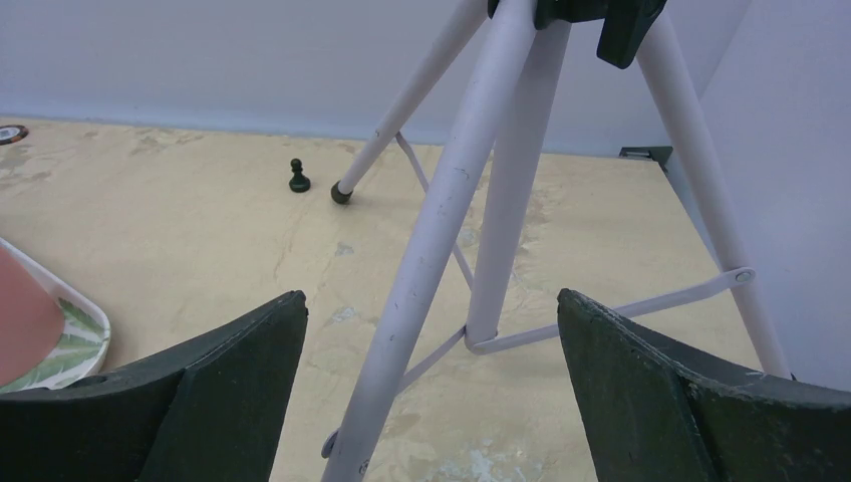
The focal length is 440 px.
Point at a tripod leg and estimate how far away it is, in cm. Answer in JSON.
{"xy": [524, 126], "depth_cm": 16.6}
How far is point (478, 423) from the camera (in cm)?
27.7
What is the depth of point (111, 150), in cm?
46.9
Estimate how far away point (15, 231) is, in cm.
37.5
